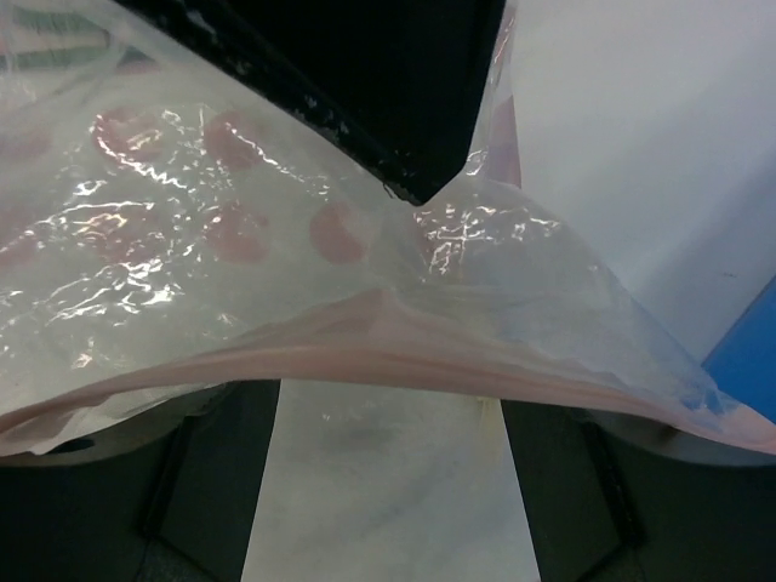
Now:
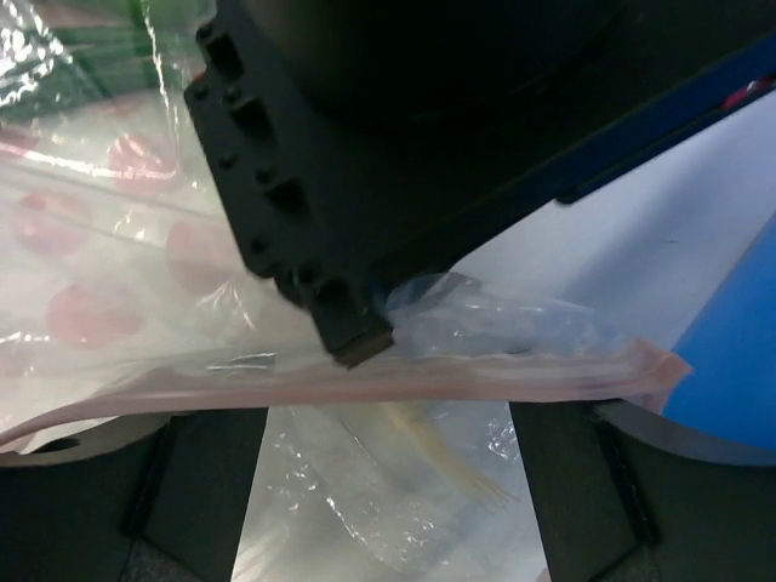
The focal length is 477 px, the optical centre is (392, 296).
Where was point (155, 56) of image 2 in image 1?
hidden
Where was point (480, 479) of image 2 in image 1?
hidden
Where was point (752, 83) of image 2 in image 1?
moved
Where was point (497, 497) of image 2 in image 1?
hidden
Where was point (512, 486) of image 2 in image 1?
hidden
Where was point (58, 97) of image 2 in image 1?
hidden
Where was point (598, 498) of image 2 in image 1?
on the gripper
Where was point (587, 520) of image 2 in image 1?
on the gripper
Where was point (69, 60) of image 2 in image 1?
hidden
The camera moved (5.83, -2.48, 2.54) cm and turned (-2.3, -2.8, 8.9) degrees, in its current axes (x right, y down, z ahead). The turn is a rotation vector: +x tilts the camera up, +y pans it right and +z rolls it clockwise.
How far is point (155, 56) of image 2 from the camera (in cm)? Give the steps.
Same point in image 1: hidden, so can't triangulate
Depth by eye ≈ 18.1 cm
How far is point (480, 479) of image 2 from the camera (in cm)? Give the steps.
Same point in image 1: hidden, so can't triangulate
Depth by eye ≈ 16.8 cm
